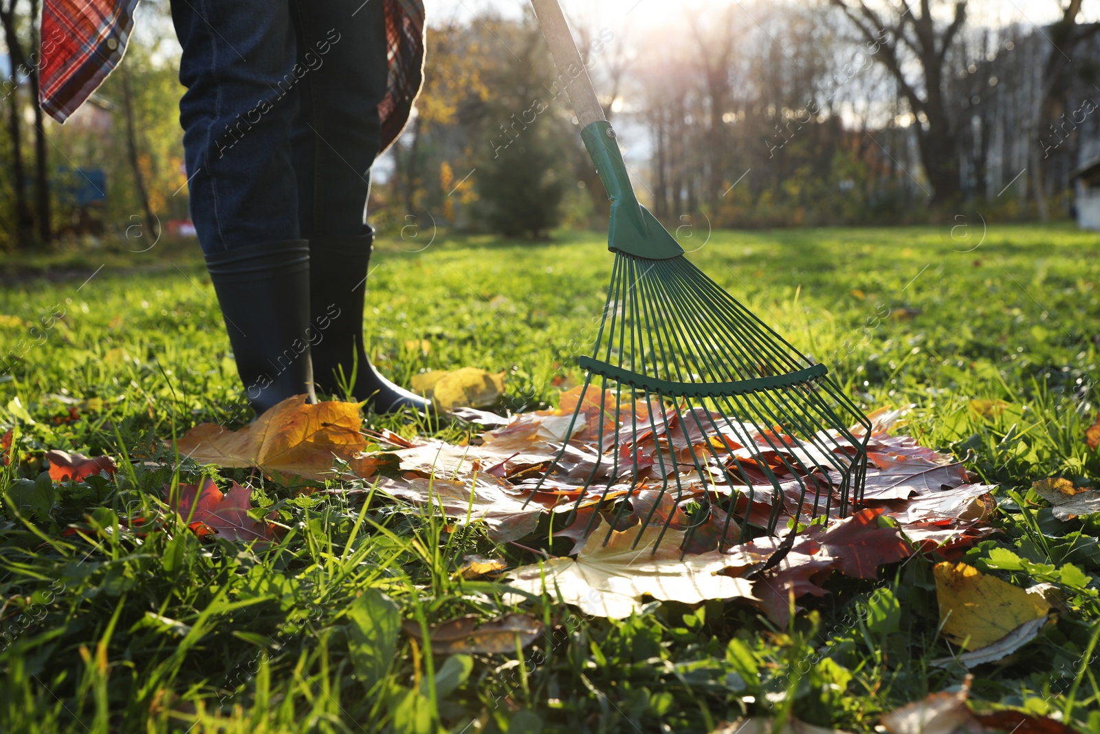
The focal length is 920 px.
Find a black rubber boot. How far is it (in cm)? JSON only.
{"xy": [346, 322], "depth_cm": 133.2}
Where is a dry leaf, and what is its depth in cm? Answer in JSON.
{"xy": [632, 574], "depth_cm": 77.7}
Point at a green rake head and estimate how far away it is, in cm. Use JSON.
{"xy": [698, 397], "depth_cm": 92.2}
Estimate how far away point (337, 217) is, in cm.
129.8
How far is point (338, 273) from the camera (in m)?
1.31
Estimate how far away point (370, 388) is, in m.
1.31
